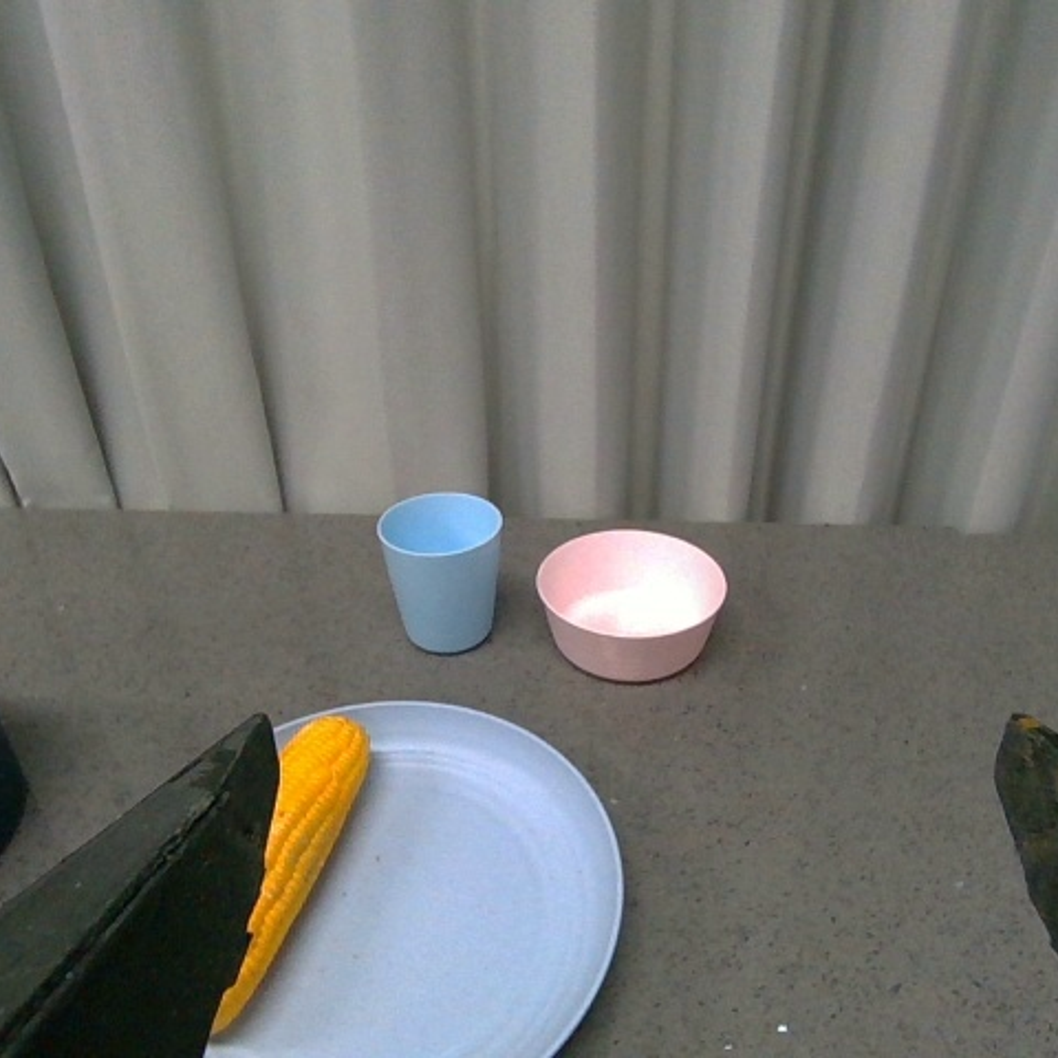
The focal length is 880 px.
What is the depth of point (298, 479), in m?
0.733
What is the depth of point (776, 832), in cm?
44.0
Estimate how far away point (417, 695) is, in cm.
53.5
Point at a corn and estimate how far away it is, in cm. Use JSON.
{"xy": [296, 849], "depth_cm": 38.5}
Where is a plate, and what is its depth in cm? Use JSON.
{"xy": [483, 882], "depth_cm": 41.1}
